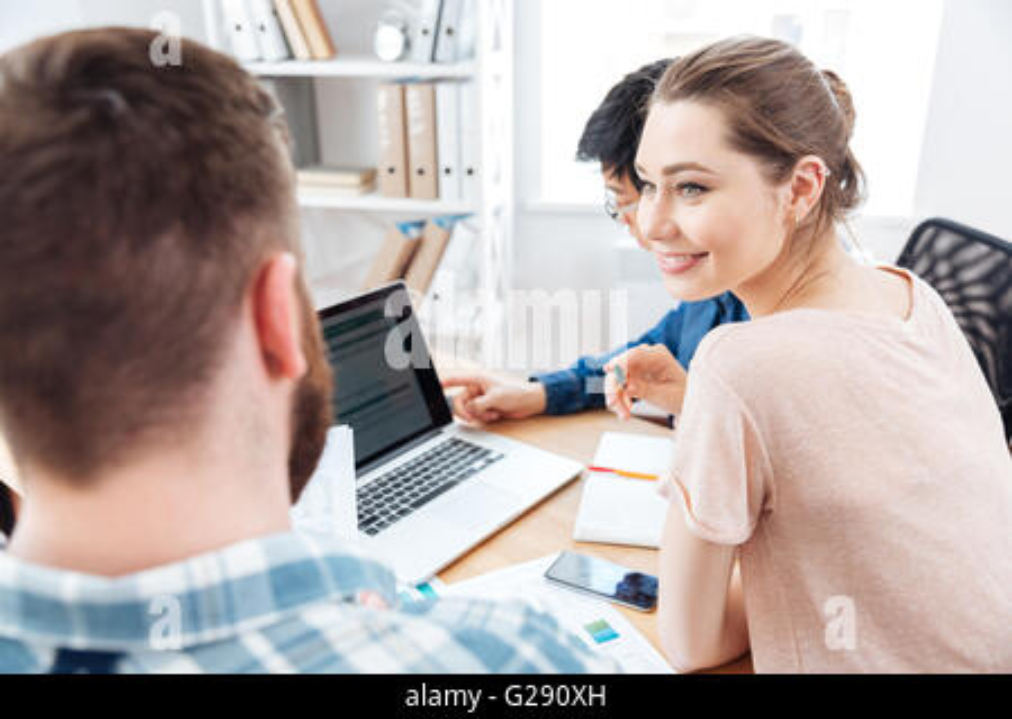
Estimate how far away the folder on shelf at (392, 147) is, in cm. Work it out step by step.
Edge pixels: (390, 82), (393, 198)
Real size ≈ 32.4 cm
Apparent size = sqrt((393 - 390)^2 + (198 - 82)^2) = 116 px
Focal length ≈ 820 px
Distance from the camera = focal length * real size / apparent size = 820 * 32.4 / 116 = 229.0 cm
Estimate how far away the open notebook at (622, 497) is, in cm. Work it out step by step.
Edge pixels: (626, 432), (614, 545)
Real size ≈ 16.5 cm
Apparent size = sqrt((626 - 614)^2 + (545 - 432)^2) = 114 px
Distance from the camera = focal length * real size / apparent size = 820 * 16.5 / 114 = 118.7 cm
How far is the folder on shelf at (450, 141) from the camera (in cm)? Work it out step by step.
Edge pixels: (448, 82), (448, 201)
Real size ≈ 32.5 cm
Apparent size = 201 - 82 = 119 px
Distance from the camera = focal length * real size / apparent size = 820 * 32.5 / 119 = 223.9 cm
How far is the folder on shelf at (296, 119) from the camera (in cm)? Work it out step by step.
Edge pixels: (284, 77), (318, 163)
Real size ≈ 28.3 cm
Apparent size = sqrt((318 - 284)^2 + (163 - 77)^2) = 92 px
Distance from the camera = focal length * real size / apparent size = 820 * 28.3 / 92 = 252.2 cm
